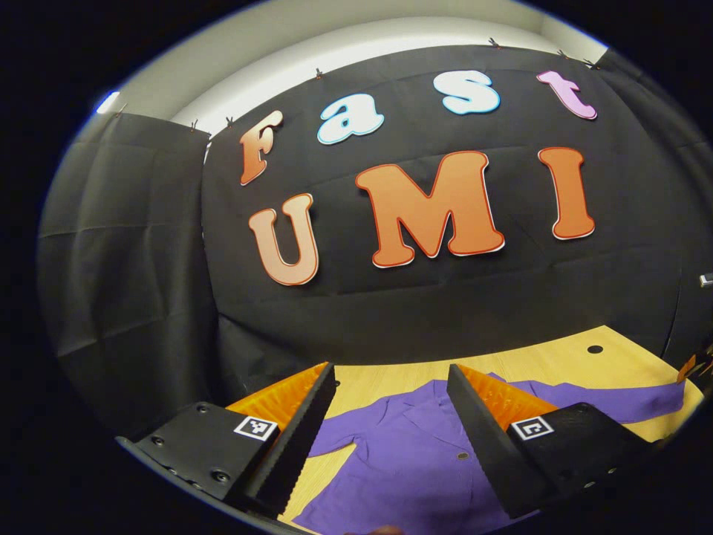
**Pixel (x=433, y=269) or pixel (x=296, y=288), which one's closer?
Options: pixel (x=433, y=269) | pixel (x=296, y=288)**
pixel (x=433, y=269)

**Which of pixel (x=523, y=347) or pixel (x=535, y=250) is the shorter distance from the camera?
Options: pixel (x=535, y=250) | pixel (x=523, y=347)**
pixel (x=535, y=250)

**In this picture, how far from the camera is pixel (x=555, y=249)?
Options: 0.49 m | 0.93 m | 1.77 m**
0.49 m

